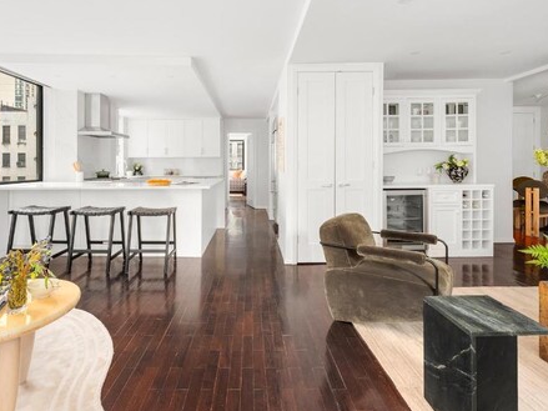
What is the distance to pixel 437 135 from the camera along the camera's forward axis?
5514 millimetres

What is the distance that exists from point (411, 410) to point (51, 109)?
661cm

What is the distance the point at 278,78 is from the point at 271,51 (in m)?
1.43

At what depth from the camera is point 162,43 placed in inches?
166

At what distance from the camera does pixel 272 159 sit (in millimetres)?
8654

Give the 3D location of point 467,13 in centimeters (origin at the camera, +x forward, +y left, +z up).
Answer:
(318, -169, 169)

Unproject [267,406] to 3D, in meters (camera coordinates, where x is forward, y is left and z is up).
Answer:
(2.04, 0.03, -1.06)

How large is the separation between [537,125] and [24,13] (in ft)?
30.8

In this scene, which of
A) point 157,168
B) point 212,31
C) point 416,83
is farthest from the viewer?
point 157,168

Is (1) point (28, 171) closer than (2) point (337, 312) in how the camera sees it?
No

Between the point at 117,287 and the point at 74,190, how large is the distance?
2000mm

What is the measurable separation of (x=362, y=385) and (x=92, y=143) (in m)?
6.52

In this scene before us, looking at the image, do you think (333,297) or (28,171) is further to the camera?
(28,171)

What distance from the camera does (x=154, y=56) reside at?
4.70 meters

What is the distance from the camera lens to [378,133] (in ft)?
15.4

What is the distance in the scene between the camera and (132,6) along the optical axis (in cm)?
325

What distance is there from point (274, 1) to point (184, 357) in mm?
2906

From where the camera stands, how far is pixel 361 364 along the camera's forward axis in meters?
2.47

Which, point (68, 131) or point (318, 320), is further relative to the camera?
point (68, 131)

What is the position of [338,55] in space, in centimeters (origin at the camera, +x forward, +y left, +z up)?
(431, -77, 177)

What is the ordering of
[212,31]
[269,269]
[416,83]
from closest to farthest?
[212,31] → [269,269] → [416,83]

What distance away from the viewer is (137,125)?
9367 millimetres

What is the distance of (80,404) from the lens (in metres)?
2.02
